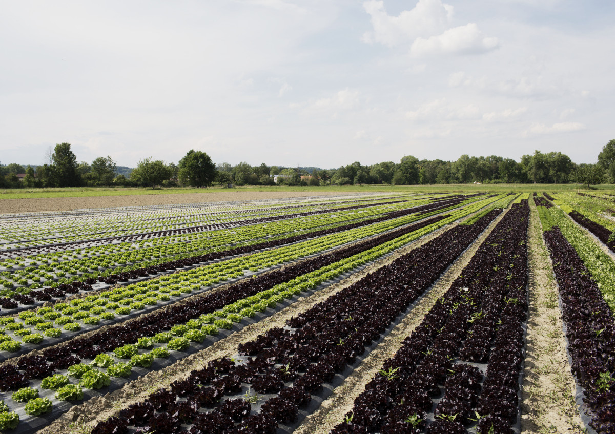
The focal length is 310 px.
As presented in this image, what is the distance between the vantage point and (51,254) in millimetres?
18000

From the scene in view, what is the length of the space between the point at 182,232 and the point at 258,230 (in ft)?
21.0

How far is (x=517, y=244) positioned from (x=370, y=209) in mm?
25836

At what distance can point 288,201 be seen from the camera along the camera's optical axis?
6316 cm

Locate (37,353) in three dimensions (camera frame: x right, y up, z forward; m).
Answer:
(-7.01, -3.55, 8.13)

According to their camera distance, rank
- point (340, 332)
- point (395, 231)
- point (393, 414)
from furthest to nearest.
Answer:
point (395, 231) → point (340, 332) → point (393, 414)

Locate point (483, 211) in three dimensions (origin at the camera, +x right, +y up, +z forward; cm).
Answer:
(2328, 75, 4141)

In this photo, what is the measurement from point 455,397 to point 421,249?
46.4 ft

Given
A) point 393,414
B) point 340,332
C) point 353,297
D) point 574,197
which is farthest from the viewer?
point 574,197

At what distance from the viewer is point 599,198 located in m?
59.7

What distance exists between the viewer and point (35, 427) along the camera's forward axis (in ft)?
18.7

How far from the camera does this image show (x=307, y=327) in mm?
9141

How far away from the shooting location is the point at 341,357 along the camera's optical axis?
25.0ft

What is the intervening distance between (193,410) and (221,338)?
331 cm

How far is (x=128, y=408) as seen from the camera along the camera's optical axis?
5820mm

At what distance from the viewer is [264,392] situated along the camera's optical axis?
22.0ft

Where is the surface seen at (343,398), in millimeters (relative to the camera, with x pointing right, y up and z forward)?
(776, -3906, 6723)

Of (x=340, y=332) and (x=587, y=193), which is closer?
(x=340, y=332)

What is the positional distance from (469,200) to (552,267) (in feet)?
168

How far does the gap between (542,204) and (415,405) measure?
5939 centimetres

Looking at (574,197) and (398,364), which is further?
(574,197)

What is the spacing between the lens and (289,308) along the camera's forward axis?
11.5 metres

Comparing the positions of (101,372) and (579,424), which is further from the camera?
(101,372)
